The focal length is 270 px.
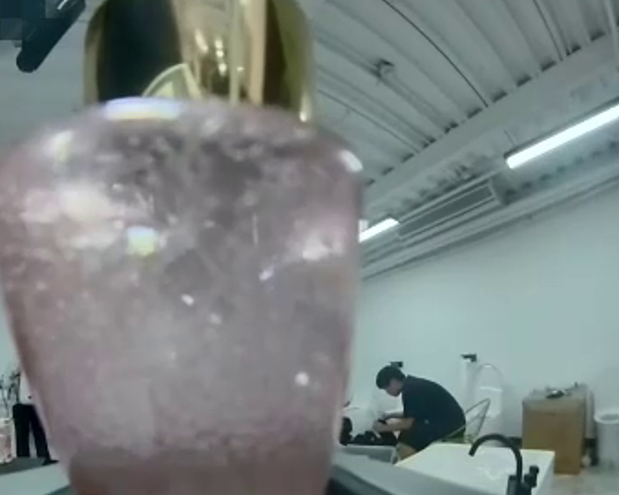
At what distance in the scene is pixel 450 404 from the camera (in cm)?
205.6

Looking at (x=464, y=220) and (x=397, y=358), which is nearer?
(x=464, y=220)

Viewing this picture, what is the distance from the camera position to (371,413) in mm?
3730

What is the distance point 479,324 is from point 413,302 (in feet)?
3.323

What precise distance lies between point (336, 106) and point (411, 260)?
2.843 m

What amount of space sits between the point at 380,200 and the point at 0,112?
336.6 centimetres

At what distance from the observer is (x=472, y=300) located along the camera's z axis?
3519mm

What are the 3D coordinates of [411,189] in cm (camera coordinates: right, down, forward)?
(114.1, -66.2, 324.3)

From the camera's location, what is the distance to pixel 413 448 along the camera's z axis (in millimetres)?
1891

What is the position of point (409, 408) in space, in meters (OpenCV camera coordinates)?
(0.917, 1.278, 2.119)

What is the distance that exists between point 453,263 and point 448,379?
151.1 cm

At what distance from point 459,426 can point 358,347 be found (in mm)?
2838

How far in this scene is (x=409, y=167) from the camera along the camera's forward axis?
2712mm

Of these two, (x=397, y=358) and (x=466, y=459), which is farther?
(x=397, y=358)

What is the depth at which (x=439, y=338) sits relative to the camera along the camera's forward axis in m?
3.719

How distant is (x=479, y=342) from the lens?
329.9 cm

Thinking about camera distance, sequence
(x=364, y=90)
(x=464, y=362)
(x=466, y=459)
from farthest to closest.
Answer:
(x=464, y=362) > (x=364, y=90) > (x=466, y=459)

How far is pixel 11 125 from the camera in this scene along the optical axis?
4.333 feet

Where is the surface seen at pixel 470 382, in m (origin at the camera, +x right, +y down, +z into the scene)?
(2.117, 1.542, 3.185)

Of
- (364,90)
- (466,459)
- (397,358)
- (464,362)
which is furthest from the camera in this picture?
(397,358)

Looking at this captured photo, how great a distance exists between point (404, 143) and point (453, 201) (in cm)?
103.3

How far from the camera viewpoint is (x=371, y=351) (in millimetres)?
4514

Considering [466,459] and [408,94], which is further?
[408,94]
